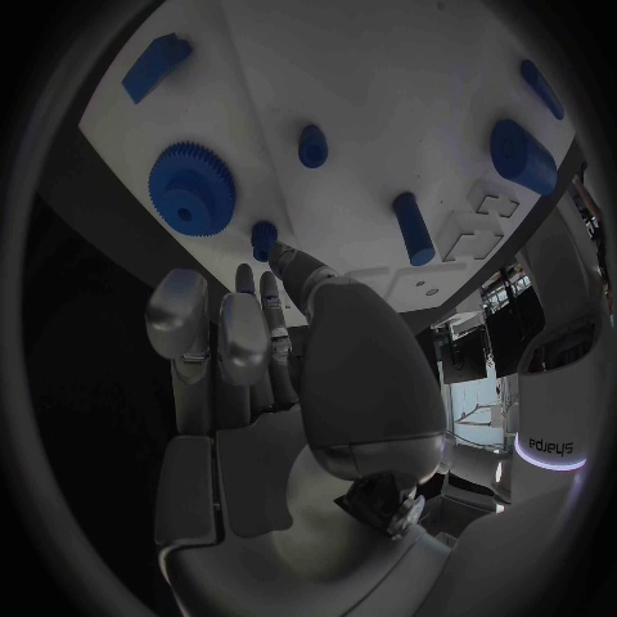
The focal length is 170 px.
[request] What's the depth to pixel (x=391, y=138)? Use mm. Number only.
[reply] 65
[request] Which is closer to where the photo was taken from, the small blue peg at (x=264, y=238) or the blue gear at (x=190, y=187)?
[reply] blue gear
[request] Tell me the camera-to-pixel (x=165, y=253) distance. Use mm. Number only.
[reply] 151
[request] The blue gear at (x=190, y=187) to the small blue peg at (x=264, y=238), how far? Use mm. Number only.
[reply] 62
